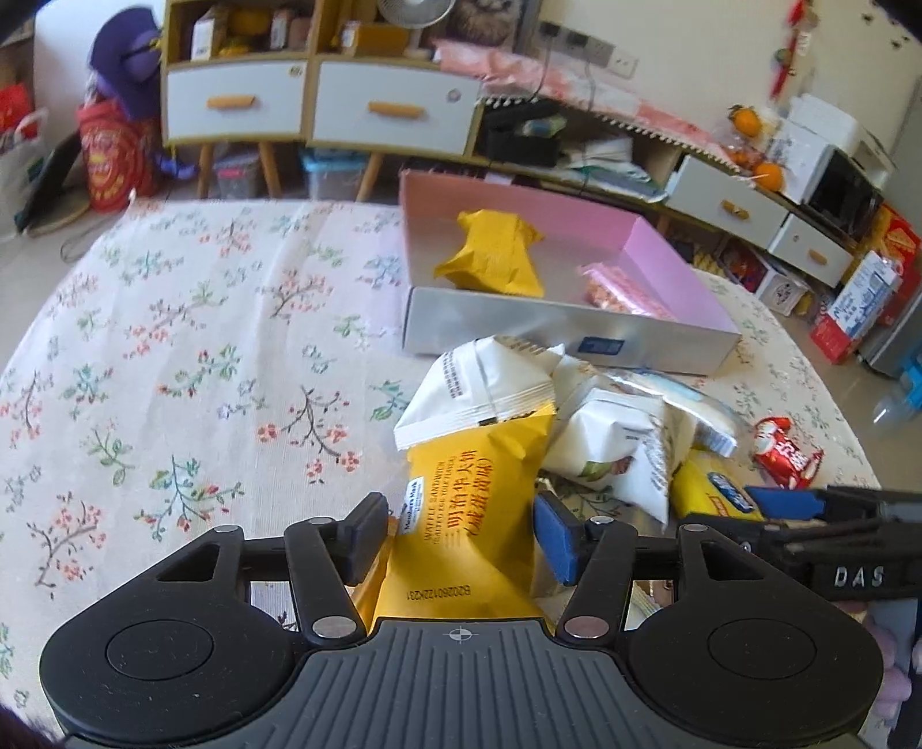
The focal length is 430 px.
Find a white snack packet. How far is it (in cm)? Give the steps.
Position in the image: (478, 383)
Opposite edges: (409, 403), (541, 366)
Apparent size = sqrt((541 - 409)^2 + (403 - 366)^2) = 137 px
Actual size: about 6.4 cm
Depth = focal length * actual size / apparent size = 430 * 6.4 / 137 = 20.1 cm
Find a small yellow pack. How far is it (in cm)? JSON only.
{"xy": [494, 261], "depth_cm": 27.7}
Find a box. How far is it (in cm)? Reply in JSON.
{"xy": [443, 318], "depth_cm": 23.6}
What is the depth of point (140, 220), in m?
0.301
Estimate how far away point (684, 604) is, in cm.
6.1
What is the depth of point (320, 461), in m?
0.199
